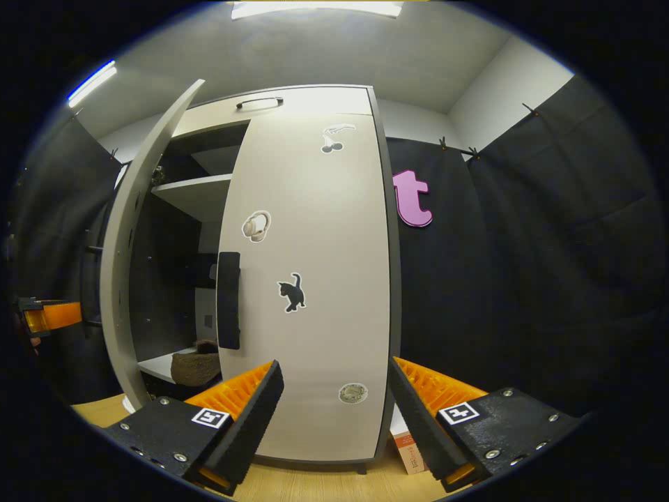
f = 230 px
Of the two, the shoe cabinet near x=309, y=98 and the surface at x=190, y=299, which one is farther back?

I think the surface at x=190, y=299.

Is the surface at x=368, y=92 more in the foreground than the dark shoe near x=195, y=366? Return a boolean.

False

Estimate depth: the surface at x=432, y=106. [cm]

That's 165.6 centimetres.

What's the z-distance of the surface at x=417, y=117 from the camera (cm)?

About 162.6 centimetres from the camera.

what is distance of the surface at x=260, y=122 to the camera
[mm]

The surface at x=260, y=122 sits about 379 millimetres away.

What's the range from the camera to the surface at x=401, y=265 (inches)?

32.8 inches, roughly.

